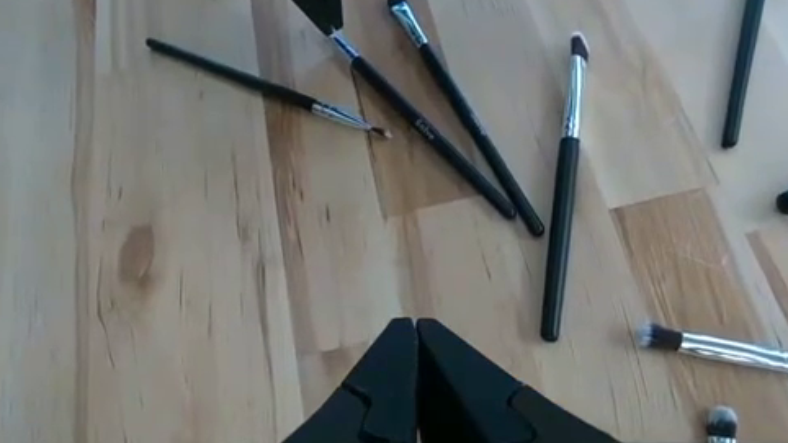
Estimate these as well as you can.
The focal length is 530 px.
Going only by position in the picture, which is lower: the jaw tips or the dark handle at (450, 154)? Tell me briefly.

In the picture, the jaw tips appear lower than the dark handle at (450, 154).

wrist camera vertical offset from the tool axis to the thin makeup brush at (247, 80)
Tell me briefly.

Go 4.1 centimeters up.

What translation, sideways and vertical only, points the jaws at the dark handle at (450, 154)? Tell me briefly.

I'd say 2.3 centimeters to the right and 1.4 centimeters up.

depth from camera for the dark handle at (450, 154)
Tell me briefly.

Roughly 22.2 centimeters from the viewpoint.

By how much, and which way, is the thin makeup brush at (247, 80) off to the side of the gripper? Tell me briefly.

Roughly 7.1 centimeters to the left.

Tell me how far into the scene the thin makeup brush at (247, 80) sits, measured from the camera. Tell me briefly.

The depth is 25.4 centimeters.

